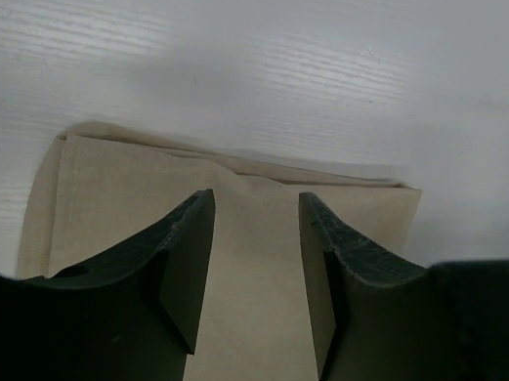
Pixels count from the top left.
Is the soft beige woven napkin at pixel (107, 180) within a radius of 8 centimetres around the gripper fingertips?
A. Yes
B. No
B
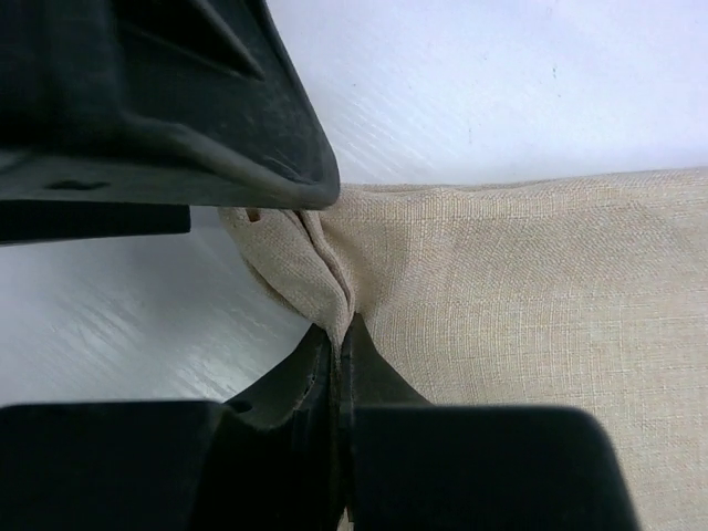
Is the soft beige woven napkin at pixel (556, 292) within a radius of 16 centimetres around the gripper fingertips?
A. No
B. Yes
B
